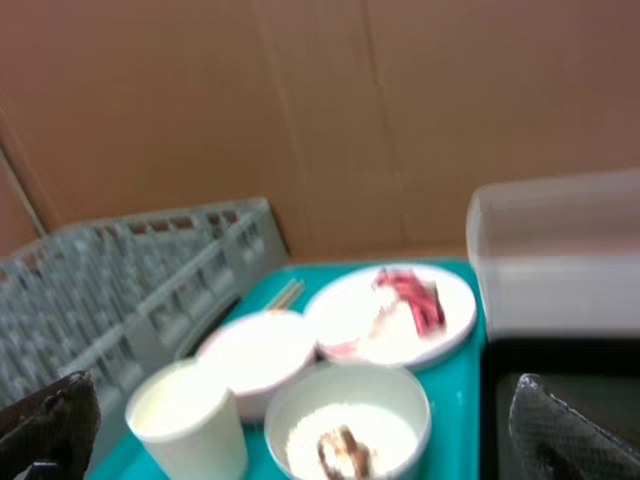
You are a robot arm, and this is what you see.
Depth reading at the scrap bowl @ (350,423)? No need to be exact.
around 36 cm
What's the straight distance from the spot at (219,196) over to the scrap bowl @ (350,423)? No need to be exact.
around 50 cm
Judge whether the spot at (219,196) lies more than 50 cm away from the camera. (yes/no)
yes
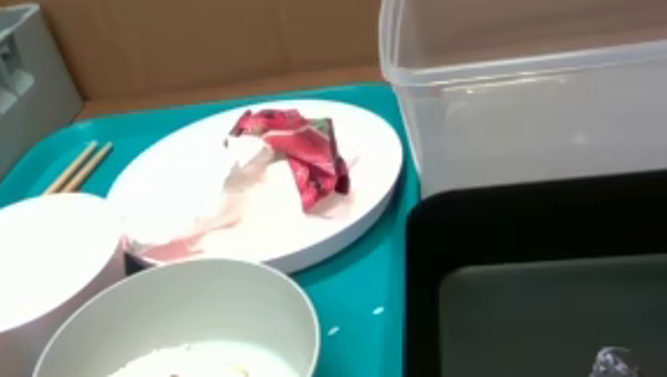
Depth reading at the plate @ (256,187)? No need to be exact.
around 44 cm
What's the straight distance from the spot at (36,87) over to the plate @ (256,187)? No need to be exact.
around 28 cm
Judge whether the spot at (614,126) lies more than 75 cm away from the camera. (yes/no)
no
